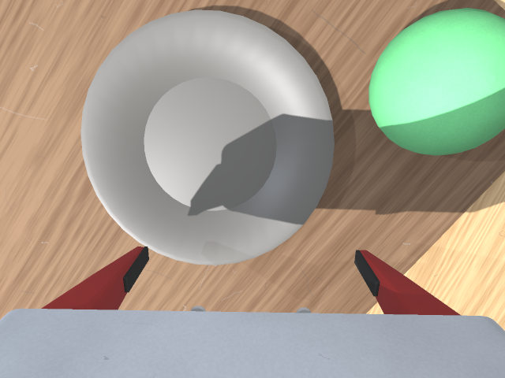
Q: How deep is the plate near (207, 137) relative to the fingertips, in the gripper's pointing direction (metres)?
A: 0.04
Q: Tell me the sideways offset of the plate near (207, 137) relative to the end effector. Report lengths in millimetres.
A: left 27
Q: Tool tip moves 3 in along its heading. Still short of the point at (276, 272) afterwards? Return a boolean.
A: false
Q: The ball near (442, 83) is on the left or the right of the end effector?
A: right
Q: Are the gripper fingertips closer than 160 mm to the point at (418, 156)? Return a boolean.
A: true
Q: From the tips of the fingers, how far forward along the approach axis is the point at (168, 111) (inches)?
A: 2
